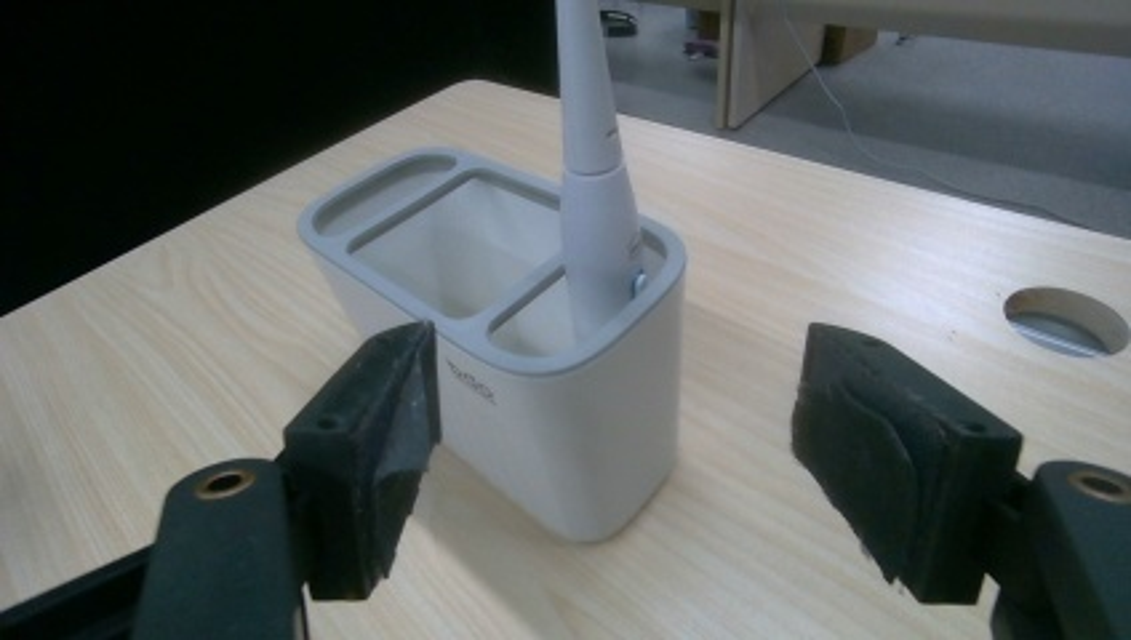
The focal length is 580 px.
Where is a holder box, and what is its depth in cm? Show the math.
Pixel: (433, 236)
Opposite edges: (418, 153), (664, 476)
Apparent size = √((664 − 418)² + (476 − 153)²) = 406 px
True size ≈ 17.4 cm
Distance = focal length × true size ÷ apparent size = 580 × 17.4 ÷ 406 = 24.9 cm
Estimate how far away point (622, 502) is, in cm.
22.2
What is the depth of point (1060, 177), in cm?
145.9
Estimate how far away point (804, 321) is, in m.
0.307
